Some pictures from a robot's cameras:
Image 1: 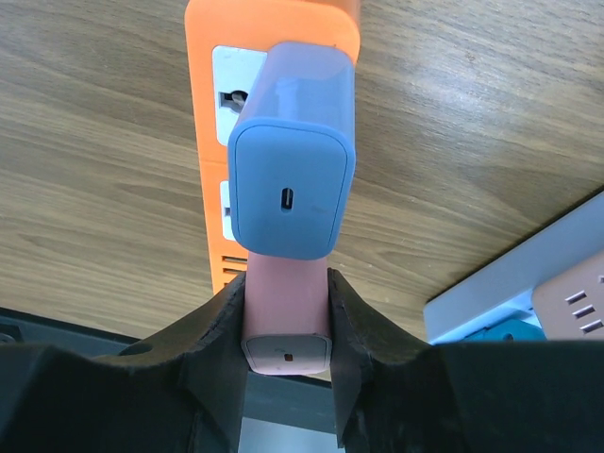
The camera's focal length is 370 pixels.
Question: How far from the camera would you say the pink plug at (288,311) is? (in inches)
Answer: 4.5

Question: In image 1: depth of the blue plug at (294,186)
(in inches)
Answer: 3.3

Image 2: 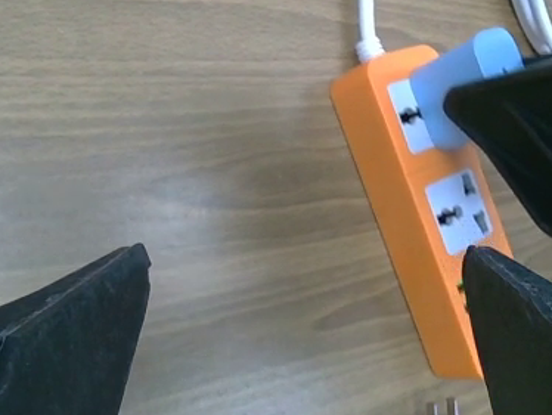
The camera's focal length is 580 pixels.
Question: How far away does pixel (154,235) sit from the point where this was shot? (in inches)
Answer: 9.0

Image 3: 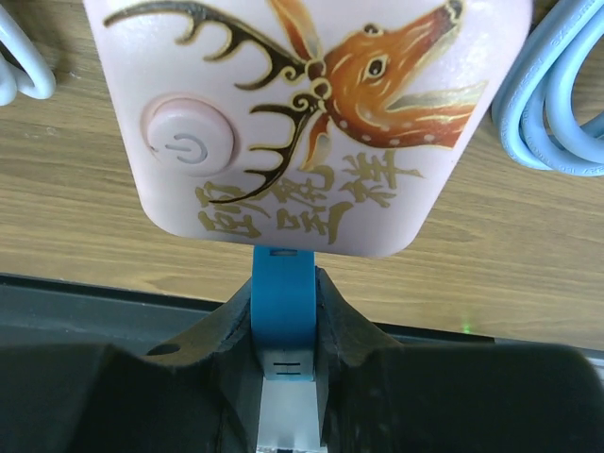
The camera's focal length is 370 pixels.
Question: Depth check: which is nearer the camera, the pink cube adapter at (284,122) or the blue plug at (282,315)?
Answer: pink cube adapter

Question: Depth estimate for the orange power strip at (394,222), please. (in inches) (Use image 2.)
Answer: 10.5

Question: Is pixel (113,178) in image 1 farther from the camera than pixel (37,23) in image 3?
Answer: Yes.

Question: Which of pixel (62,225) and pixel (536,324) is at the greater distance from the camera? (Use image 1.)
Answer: pixel (62,225)

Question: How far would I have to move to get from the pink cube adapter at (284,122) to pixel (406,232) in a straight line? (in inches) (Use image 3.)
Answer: 1.4

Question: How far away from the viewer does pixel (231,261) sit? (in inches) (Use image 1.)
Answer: 6.9

